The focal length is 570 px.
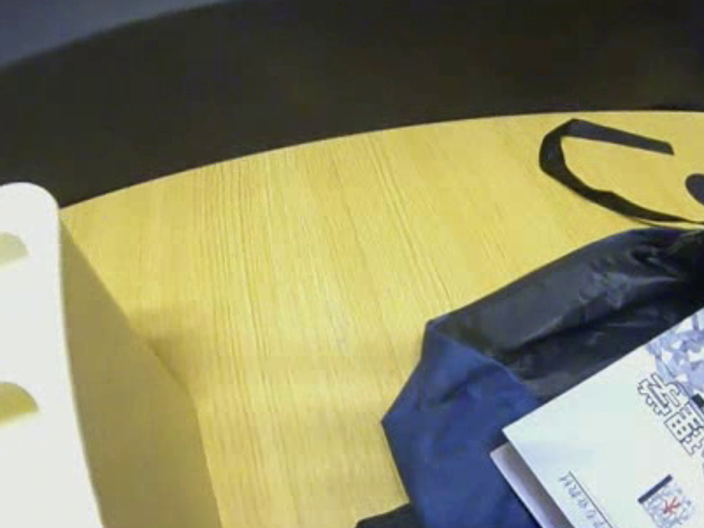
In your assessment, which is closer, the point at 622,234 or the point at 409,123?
the point at 622,234

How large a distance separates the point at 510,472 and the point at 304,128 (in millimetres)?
371

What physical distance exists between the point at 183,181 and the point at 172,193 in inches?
0.71

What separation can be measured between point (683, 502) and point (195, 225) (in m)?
0.407

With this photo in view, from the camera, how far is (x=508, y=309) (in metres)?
0.306

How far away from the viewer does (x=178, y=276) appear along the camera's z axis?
0.413 metres

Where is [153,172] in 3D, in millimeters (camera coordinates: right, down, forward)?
(-181, -103, 489)

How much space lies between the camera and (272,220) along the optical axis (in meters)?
0.444

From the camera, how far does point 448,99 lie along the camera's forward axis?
48.9 cm

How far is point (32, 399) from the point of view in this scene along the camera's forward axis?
0.162 m

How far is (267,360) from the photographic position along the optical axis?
0.354 m

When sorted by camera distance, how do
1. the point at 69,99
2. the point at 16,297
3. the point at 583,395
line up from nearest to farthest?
the point at 16,297 < the point at 583,395 < the point at 69,99

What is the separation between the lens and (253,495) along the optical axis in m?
0.293

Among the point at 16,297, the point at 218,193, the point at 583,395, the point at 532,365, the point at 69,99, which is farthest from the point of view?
the point at 218,193

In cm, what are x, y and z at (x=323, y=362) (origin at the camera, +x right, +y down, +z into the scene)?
(-1.8, 7.0, 34.9)

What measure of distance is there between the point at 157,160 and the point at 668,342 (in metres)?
0.431

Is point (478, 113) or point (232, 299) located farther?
point (478, 113)

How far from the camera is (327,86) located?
453 millimetres

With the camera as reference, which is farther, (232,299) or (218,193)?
(218,193)

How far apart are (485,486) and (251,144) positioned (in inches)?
14.92

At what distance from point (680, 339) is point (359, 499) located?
207 millimetres

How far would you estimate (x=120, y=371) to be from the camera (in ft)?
0.712

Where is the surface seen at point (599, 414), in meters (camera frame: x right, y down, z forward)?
(0.118, 0.078, 0.237)
